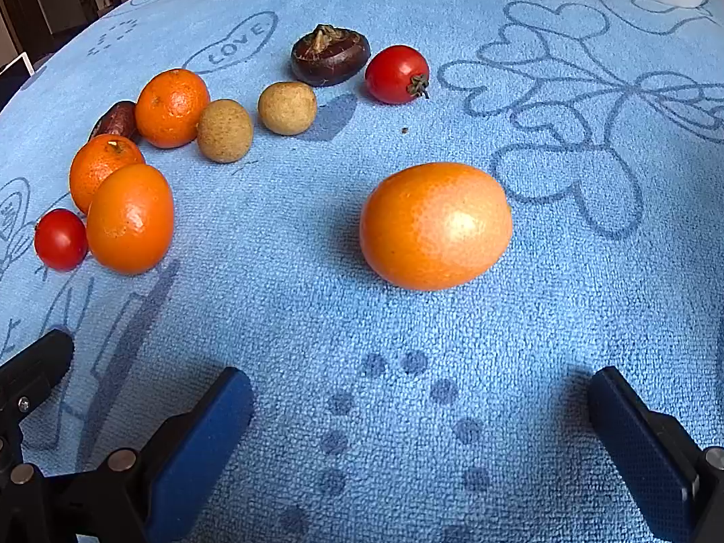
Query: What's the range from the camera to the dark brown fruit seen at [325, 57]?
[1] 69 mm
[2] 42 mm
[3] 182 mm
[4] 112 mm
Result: [3] 182 mm
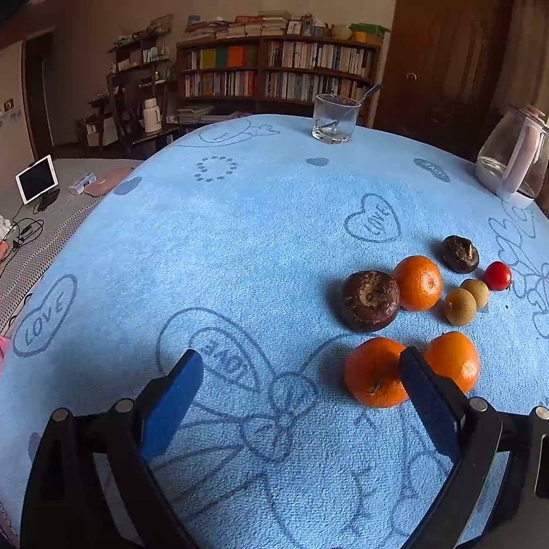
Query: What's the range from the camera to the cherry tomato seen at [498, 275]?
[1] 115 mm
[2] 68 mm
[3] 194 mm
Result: [3] 194 mm
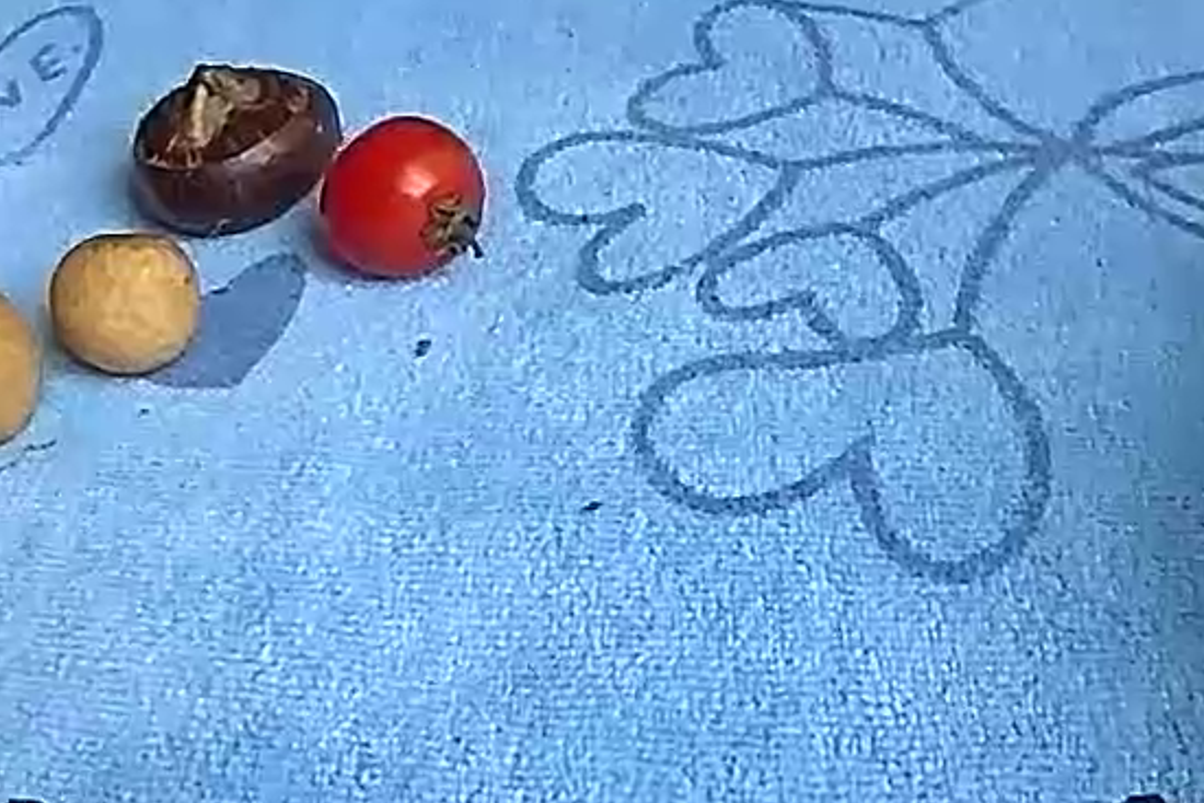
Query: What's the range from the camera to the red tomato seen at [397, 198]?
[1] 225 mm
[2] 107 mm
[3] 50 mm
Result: [1] 225 mm
